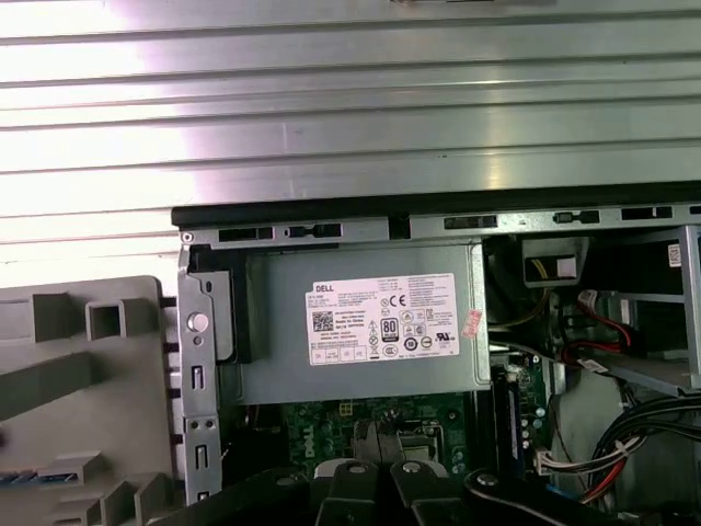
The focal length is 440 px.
Q: how far apart the surface at [119, 481] and the surface at [288, 128]
Use metres. Leave out the unit.
A: 0.34
Q: From where the camera sits, does the surface at [529, 253] lie nearer than the surface at [208, 33]?
A: yep
Q: Depth reading at the surface at [288, 128], in metres? Leave out the unit.
A: 0.38
Q: Pick the farther one: the surface at [119, 481] or the surface at [200, 328].
A: surface at [119, 481]
